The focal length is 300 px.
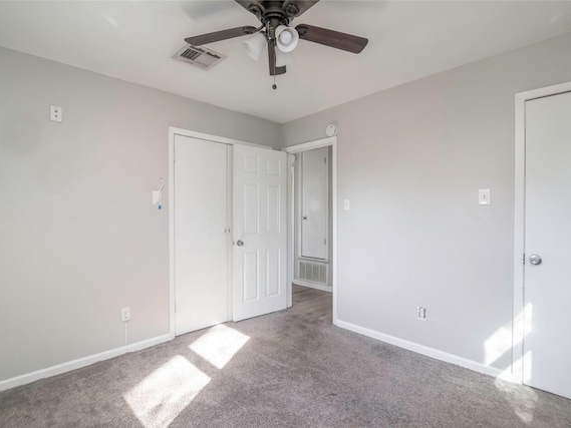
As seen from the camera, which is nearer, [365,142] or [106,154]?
[106,154]

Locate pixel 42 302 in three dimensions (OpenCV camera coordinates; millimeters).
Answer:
(-1867, 678, 2298)

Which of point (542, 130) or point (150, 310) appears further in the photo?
point (150, 310)

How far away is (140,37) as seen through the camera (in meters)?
2.05

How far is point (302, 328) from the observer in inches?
128

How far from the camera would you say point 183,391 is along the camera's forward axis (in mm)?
2093

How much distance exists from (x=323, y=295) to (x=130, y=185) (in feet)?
10.3

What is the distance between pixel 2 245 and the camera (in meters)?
2.15

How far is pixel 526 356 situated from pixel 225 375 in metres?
2.21

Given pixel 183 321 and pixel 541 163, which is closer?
pixel 541 163

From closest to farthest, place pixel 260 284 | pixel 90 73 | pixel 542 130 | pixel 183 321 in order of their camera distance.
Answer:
1. pixel 542 130
2. pixel 90 73
3. pixel 183 321
4. pixel 260 284

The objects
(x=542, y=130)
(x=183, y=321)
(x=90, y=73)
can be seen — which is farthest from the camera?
(x=183, y=321)

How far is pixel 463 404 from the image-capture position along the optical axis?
6.40ft

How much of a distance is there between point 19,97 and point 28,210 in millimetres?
840

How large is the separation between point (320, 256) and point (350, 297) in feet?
6.00

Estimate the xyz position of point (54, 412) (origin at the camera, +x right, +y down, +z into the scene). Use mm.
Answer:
(-1459, 1255, 1889)

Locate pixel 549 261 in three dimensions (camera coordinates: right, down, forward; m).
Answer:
(1.83, 0.33, 2.07)

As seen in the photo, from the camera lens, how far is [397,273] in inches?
112

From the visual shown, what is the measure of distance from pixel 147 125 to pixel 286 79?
4.53 ft

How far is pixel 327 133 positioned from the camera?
341 centimetres

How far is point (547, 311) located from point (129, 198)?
11.2 ft

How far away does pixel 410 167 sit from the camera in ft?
9.05

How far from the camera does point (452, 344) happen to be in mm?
2500
